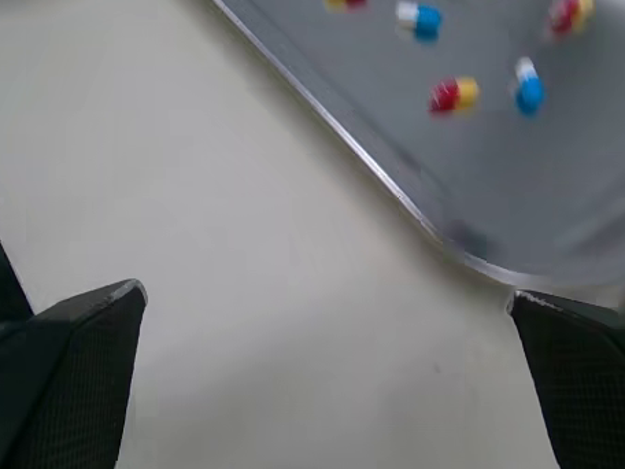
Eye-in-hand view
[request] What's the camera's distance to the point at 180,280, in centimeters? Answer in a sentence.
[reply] The point at 180,280 appears at a camera distance of 18.1 cm.
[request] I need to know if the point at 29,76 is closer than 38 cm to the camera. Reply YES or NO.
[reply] YES
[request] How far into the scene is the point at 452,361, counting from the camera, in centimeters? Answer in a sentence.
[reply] The point at 452,361 is at a depth of 16.4 cm.
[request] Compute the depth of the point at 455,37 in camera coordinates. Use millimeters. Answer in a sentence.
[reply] Seen from the camera, the point at 455,37 lies at a depth of 237 mm.
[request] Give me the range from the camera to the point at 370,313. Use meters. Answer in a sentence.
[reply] In camera coordinates, the point at 370,313 has a depth of 0.174 m.
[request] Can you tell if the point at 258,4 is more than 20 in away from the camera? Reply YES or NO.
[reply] NO
